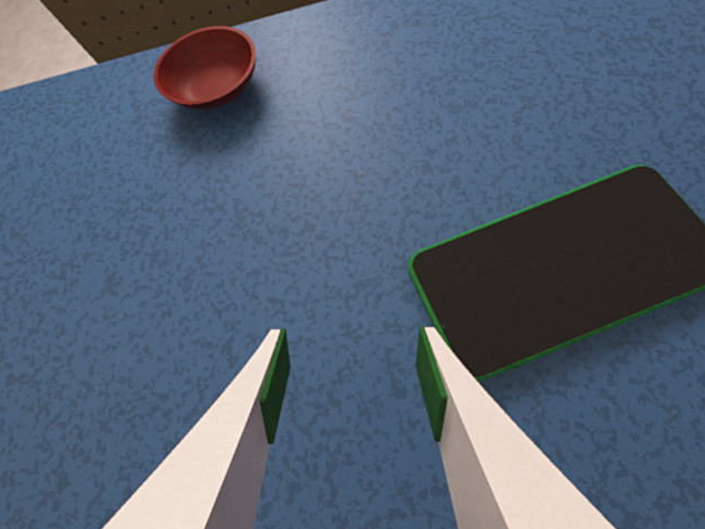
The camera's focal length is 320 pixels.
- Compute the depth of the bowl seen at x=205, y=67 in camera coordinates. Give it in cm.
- Depth: 25.9 cm.
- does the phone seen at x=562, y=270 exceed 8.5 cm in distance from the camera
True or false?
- True
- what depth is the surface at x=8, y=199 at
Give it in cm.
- 23.9 cm, roughly.
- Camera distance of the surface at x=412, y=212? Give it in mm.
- About 200 mm.
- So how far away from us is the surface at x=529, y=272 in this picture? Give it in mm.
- Estimated at 171 mm.
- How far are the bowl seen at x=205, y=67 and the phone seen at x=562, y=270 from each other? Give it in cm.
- My estimate is 29.5 cm.
